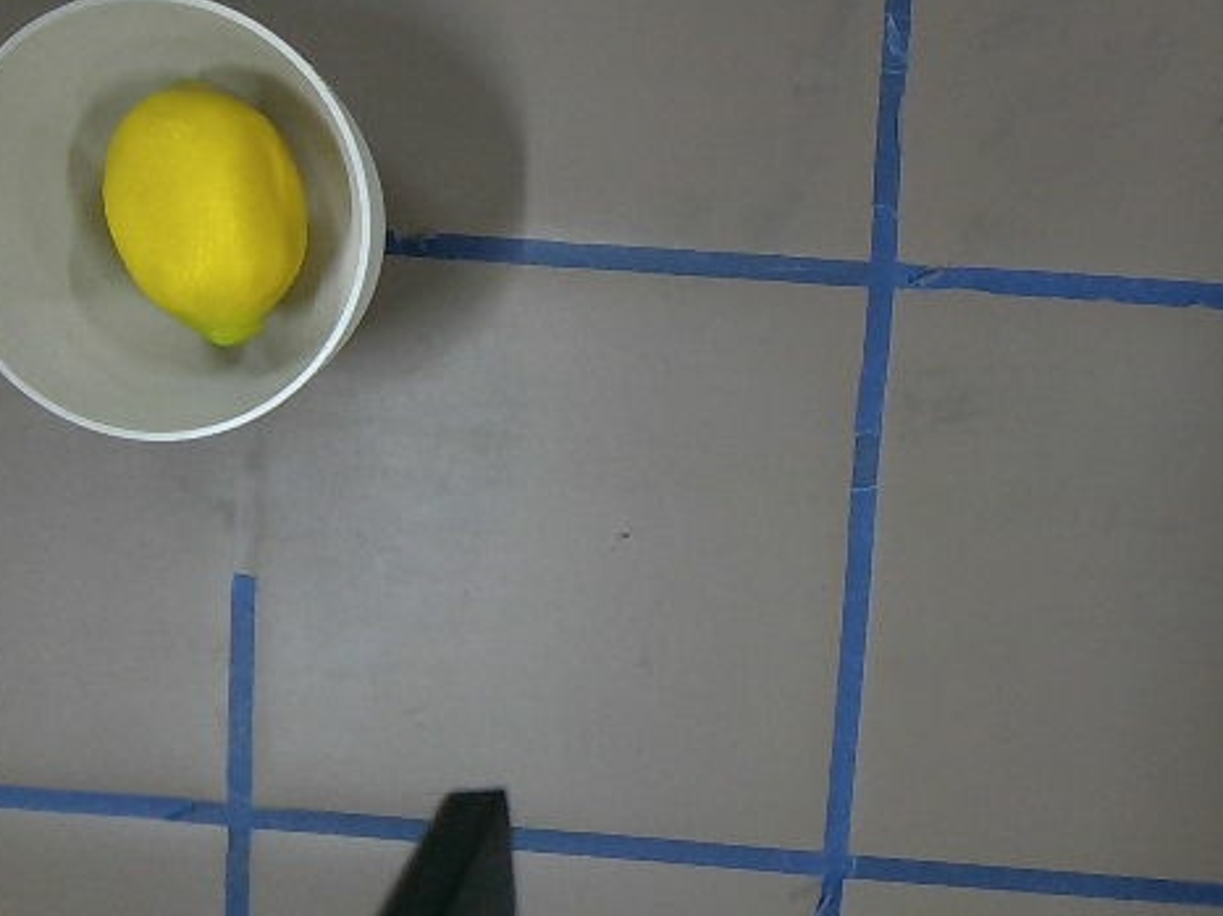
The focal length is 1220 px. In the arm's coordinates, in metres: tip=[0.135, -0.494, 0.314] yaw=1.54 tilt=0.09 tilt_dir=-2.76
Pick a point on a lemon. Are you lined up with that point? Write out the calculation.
Lemon: pixel (206, 200)
Spot straight below the gripper: (847, 490)
Error right in the image ≈ -0.220 m
Error up in the image ≈ 0.112 m
Image right, in the arm's axes = (cos(yaw), sin(yaw)) = (cos(1.54), sin(1.54)) = (0.031, 1.000)
Image up, in the arm's axes = (-sin(yaw), cos(yaw)) = (-1.000, 0.031)
Move = error right · image right + error up · image up = -0.220 · (0.031, 1.000) + 0.112 · (-1.000, 0.031) = (-0.119, -0.217) m
Goal = tip + move = (0.135, -0.494) + (-0.119, -0.217) = (0.016, -0.711) m
Length of the move = √((-0.119)² + (-0.217)²) = 0.247 m
Lined up (within 0.02 m)? 0.247 ≥ 0.02, so no
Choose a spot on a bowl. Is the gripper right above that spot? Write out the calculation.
Bowl: pixel (48, 297)
Spot straight below the gripper: (847, 490)
Error right in the image ≈ -0.289 m
Error up in the image ≈ 0.080 m
Image right, in the arm's axes = (cos(yaw), sin(yaw)) = (cos(1.54), sin(1.54)) = (0.031, 1.000)
Image up, in the arm's axes = (-sin(yaw), cos(yaw)) = (-1.000, 0.031)
Move = error right · image right + error up · image up = -0.289 · (0.031, 1.000) + 0.080 · (-1.000, 0.031) = (-0.089, -0.287) m
Goal = tip + move = (0.135, -0.494) + (-0.089, -0.287) = (0.046, -0.781) m
Length of the move = √((-0.089)² + (-0.287)²) = 0.300 m
Lined up (within 0.02 m)? 0.300 ≥ 0.02, so no
